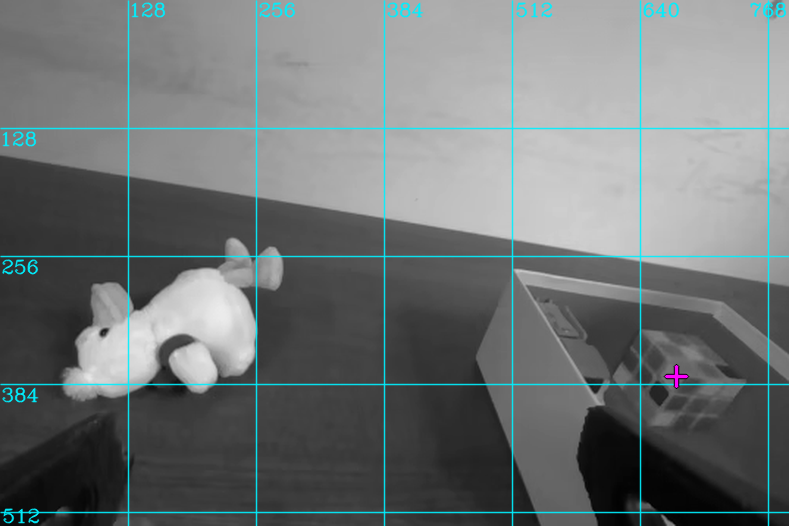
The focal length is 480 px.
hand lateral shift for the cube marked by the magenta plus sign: 24.3 cm right
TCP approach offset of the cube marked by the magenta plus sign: 21.6 cm
